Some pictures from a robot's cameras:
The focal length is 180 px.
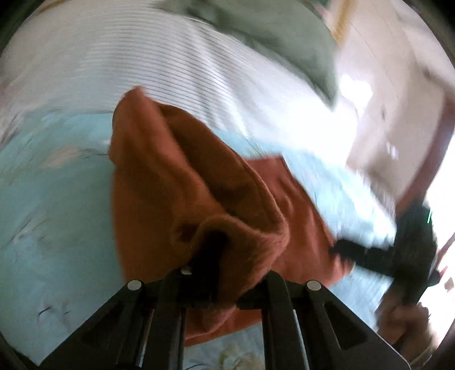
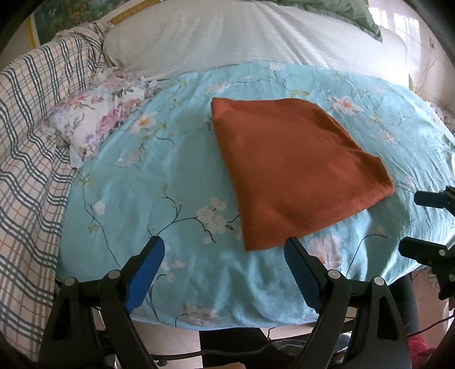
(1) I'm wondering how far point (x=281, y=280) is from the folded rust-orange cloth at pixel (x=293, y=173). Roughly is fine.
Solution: 129 mm
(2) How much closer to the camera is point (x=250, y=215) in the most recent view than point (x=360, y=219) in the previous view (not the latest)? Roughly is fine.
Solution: 207 mm
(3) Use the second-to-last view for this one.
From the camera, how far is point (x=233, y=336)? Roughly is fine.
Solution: 150 mm
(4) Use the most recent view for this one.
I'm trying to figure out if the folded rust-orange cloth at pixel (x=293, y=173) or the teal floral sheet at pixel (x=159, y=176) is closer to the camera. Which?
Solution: The folded rust-orange cloth
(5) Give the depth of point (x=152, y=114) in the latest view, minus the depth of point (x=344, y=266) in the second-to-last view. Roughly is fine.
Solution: 224 mm
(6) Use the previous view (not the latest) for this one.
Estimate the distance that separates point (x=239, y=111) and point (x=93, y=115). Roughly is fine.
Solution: 378 mm
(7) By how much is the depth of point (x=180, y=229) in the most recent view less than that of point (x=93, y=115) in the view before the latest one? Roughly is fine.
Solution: 75 mm
